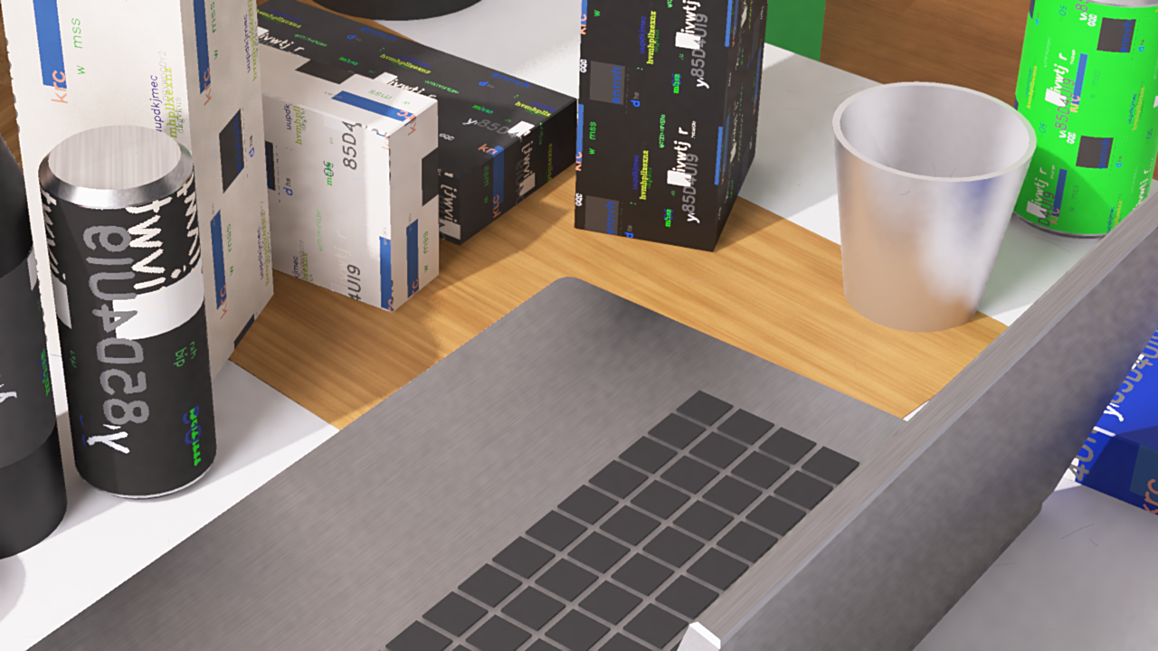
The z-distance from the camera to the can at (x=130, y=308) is 76.1 centimeters.
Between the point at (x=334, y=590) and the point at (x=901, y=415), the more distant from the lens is the point at (x=901, y=415).
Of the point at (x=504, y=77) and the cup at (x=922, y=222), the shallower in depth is the cup at (x=922, y=222).
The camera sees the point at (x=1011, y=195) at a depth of 88.6 centimeters.
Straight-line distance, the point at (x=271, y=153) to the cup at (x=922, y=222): 26.9 centimeters.
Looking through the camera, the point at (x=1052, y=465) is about 76.0 centimeters away.
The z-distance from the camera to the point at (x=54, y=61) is 80.6 centimeters.
